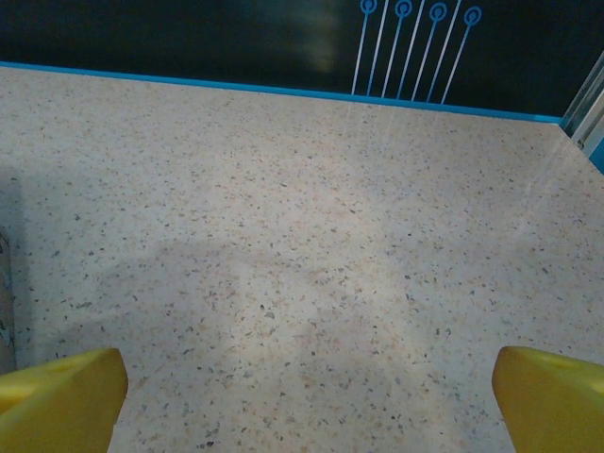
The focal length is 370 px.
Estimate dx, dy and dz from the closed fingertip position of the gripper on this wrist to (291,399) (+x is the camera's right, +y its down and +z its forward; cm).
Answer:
(-0.7, 4.6, 8.1)

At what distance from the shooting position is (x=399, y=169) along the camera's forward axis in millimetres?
321

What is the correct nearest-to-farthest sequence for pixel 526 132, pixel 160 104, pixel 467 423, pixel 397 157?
pixel 467 423
pixel 397 157
pixel 160 104
pixel 526 132

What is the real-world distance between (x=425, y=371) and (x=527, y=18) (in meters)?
0.394

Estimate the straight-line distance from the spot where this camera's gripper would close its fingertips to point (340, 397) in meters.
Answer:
0.097

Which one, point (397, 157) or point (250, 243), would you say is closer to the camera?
point (250, 243)

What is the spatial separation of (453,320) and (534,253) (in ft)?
0.317

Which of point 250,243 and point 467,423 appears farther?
point 250,243

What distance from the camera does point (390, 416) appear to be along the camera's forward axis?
172 millimetres

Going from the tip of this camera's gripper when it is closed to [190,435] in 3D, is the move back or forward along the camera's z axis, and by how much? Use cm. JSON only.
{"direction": "forward", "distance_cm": 6.6}

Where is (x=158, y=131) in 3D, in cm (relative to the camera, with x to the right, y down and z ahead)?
(-13.1, -8.9, 33.1)

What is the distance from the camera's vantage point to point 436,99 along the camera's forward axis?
1.471 ft

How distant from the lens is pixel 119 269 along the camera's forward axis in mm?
220

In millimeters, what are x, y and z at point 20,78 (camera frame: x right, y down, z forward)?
(-294, -157, 380)

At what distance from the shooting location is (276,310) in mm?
209

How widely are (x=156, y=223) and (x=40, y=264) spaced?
70 mm

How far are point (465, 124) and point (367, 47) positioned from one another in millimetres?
139

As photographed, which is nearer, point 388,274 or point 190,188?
point 388,274

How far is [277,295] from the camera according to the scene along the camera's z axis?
21.6 centimetres

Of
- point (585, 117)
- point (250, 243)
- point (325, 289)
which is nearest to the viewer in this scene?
point (325, 289)

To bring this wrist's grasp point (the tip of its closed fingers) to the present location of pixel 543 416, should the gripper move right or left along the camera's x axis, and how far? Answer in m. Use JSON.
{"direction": "right", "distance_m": 0.048}

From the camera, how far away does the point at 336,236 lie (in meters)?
0.255

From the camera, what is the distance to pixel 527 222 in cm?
28.5

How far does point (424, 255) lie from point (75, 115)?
330mm

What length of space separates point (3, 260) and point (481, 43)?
0.472 metres

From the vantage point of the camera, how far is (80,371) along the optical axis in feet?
0.256

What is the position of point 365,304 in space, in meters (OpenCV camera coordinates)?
(0.037, 0.043, 0.217)
